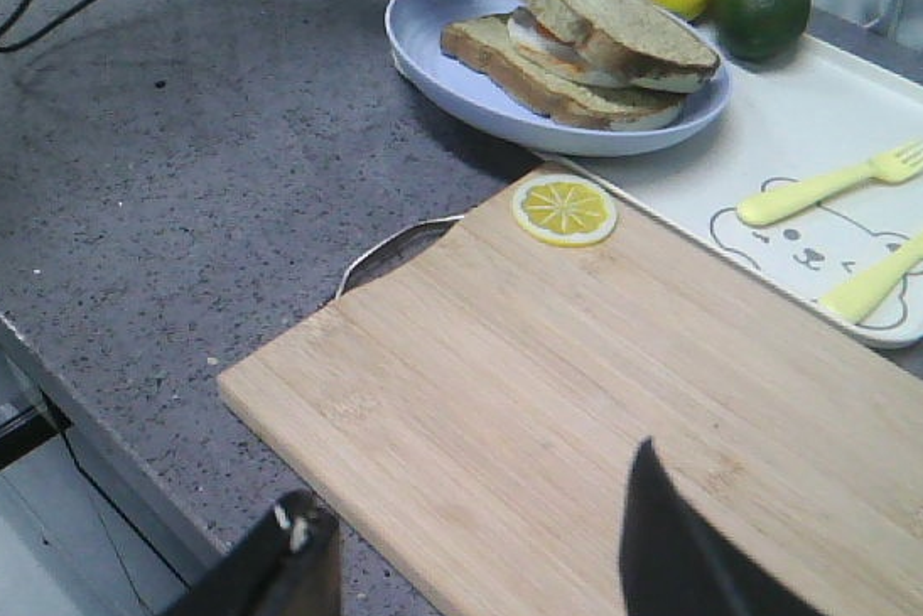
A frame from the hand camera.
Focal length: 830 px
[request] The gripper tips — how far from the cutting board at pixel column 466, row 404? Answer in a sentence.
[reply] Distance from the claw tips to the cutting board is estimated at 24.9 centimeters.
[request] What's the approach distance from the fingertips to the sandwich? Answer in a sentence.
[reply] In the gripper's forward direction, the gap from the tips to the sandwich measures 40.9 centimeters.
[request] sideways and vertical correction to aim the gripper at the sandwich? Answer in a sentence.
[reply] The gripper is lined up with the sandwich once it moves 6.8 centimeters to the right and 4.4 centimeters up.
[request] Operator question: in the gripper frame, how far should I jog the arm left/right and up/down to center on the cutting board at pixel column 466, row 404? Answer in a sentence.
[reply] The alignment correction needed for the cutting board at pixel column 466, row 404 in the gripper's frame is 0.1 centimeters to the left and 9.3 centimeters down.
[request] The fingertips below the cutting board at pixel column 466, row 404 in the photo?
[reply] Yes.
